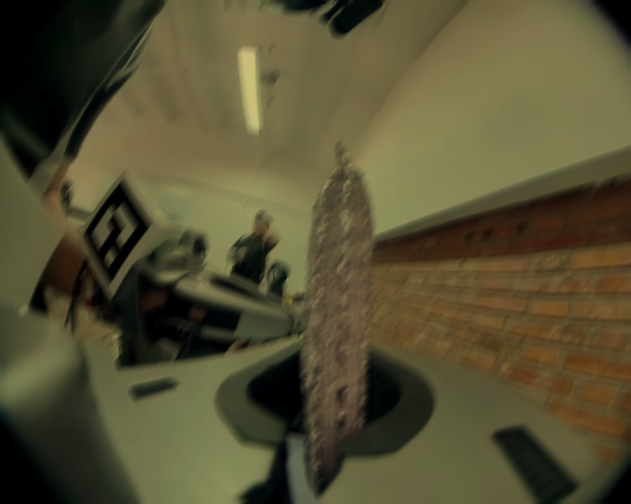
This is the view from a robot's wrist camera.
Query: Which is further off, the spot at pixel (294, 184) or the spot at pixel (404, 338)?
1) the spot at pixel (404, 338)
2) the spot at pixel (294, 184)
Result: 2
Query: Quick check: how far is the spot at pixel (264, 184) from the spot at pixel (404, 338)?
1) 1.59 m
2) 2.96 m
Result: 2
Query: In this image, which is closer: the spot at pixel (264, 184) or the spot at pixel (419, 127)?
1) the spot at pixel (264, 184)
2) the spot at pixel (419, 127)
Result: 2
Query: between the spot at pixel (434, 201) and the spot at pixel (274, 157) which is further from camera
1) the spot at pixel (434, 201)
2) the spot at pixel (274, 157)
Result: 2
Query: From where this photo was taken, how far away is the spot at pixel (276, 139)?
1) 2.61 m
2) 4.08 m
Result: 1
